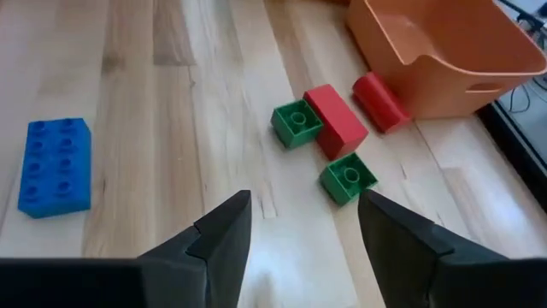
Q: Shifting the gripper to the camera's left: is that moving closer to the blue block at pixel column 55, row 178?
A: Yes.
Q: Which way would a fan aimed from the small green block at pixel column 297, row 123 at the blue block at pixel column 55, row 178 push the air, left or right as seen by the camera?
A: Left.
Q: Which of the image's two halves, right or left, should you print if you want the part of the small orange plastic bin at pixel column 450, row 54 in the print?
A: Right.
